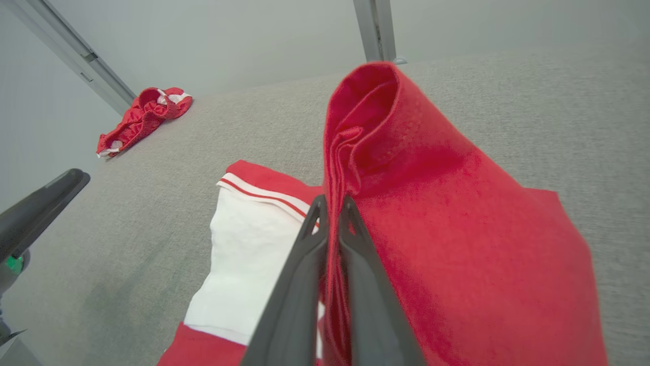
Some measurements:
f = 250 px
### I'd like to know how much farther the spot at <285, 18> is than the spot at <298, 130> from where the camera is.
Around 31.0 cm deeper.

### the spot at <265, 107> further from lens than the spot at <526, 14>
no

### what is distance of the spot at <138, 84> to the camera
The spot at <138, 84> sits about 95.4 cm away.

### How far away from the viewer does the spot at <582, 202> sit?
15.9 cm, roughly.

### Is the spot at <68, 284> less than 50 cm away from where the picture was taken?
yes

